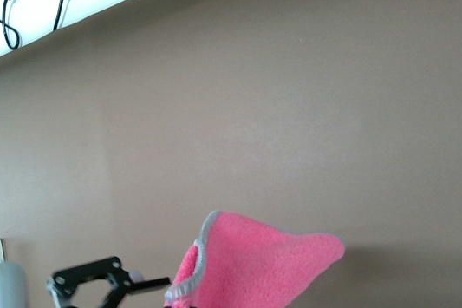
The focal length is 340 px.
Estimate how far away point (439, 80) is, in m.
0.424
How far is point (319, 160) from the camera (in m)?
0.493
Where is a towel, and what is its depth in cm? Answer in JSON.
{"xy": [245, 268], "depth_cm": 19.1}
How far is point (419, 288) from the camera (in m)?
0.447
